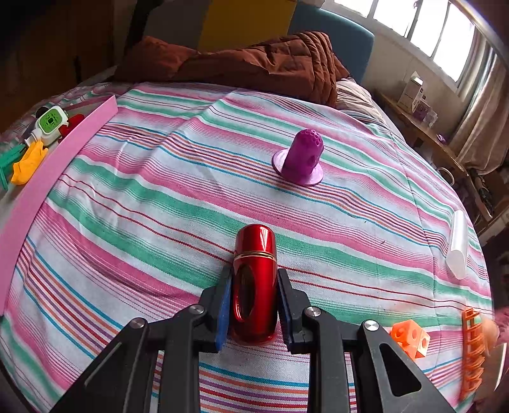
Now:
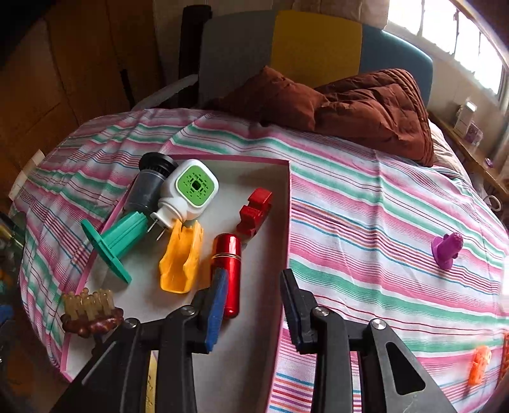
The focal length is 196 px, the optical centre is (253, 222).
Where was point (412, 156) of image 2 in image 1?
[294, 92]
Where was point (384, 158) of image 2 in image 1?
[245, 91]
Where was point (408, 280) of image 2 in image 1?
[198, 180]
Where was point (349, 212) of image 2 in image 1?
[156, 125]
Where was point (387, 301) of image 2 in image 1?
[146, 194]
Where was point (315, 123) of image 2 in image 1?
[176, 72]
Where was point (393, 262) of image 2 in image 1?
[181, 160]
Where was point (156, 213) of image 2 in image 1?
[26, 140]
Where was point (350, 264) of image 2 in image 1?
[122, 159]
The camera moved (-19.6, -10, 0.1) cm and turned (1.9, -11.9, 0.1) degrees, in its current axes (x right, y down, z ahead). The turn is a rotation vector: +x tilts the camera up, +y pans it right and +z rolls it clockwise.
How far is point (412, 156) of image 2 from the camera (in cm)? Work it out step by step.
In image 1: (294, 92)
Lens distortion: too large to triangulate
Depth ≈ 29.1 cm
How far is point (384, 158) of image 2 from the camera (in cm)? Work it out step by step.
In image 1: (245, 91)
Lens distortion: too large to triangulate
Depth ≈ 28.5 cm
